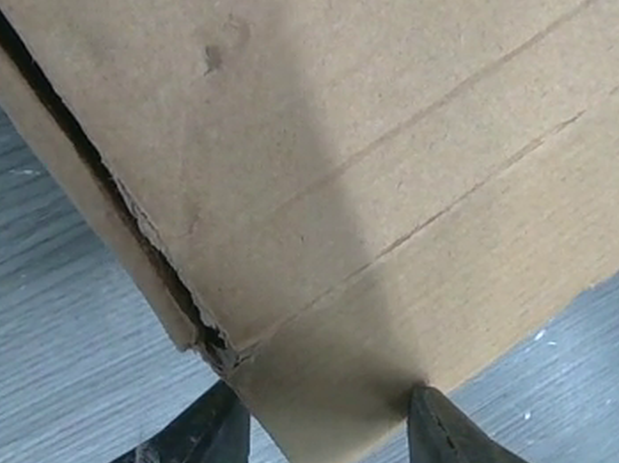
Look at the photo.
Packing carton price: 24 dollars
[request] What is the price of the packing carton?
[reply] The packing carton costs 24 dollars.
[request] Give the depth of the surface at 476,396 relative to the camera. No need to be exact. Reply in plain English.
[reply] That's 25 cm.
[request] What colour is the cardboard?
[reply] The cardboard is brown.
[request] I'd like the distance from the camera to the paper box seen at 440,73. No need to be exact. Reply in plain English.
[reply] Depth: 12 cm.
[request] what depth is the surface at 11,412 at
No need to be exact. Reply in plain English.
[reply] Roughly 18 cm from the viewpoint.
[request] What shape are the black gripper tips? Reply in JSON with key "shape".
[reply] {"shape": "blocky"}
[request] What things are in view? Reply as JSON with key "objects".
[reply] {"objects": ["cardboard box", "wood-grain surface", "gripper fingers"]}
